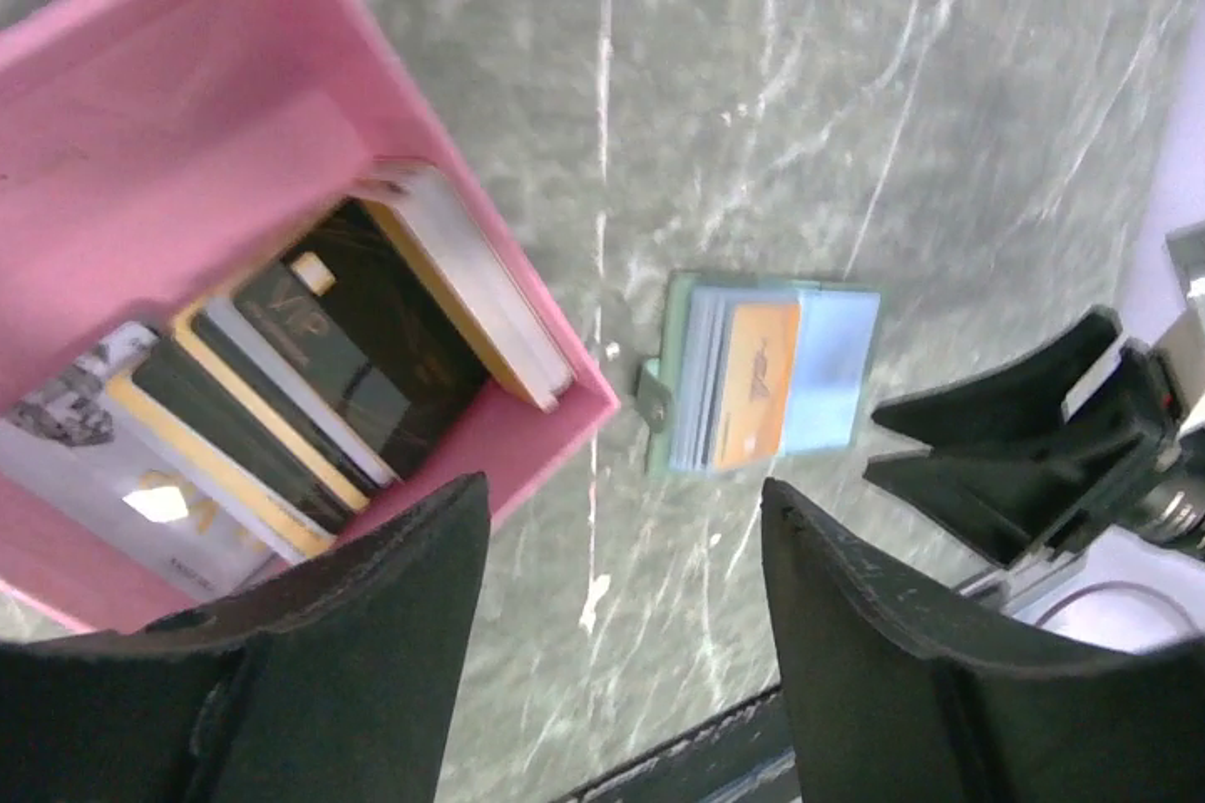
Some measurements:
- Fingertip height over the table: 6.3 inches
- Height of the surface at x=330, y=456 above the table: 1.1 inches
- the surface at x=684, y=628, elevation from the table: 0.0 inches
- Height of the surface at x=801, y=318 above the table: 0.6 inches
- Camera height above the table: 10.7 inches
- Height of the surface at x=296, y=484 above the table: 1.1 inches
